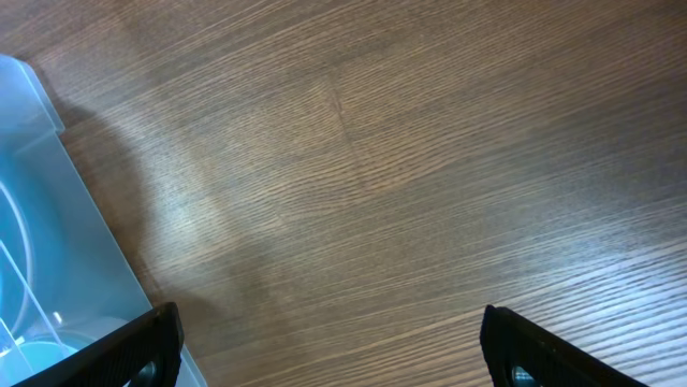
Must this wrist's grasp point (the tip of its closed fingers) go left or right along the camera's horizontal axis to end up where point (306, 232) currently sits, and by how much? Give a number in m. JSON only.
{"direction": "left", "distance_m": 0.028}

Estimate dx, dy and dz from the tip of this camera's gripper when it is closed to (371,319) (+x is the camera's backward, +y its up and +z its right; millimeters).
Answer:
(-200, -73, 27)

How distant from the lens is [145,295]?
31.3 centimetres

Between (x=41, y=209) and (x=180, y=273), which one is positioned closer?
(x=41, y=209)

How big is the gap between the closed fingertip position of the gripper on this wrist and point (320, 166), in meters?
0.196

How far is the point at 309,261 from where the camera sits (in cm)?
29.4

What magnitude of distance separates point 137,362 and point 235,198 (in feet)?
0.742

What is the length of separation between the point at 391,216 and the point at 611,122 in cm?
17.7

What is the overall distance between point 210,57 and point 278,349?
10.02 inches

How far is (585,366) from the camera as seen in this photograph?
2.41 inches

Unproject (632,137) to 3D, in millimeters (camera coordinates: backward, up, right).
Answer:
(-256, 41, 217)

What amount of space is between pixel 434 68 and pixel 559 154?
0.379 ft

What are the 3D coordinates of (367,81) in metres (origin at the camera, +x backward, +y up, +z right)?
(-0.270, 0.086, 0.021)

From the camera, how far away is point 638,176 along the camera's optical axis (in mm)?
259

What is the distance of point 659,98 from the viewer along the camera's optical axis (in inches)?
9.87

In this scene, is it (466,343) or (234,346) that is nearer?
(466,343)

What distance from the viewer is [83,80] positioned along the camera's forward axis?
292mm

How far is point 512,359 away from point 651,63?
0.924 feet

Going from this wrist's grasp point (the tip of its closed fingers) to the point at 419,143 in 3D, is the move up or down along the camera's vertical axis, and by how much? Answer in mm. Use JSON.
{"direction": "up", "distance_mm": 73}

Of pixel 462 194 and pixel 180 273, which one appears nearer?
pixel 462 194

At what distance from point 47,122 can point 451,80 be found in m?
0.330

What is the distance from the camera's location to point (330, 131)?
0.278 meters

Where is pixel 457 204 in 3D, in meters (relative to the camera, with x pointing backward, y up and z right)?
(-0.275, -0.010, 0.093)

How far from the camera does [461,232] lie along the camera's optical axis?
0.912 feet

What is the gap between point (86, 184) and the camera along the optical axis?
30.4 cm
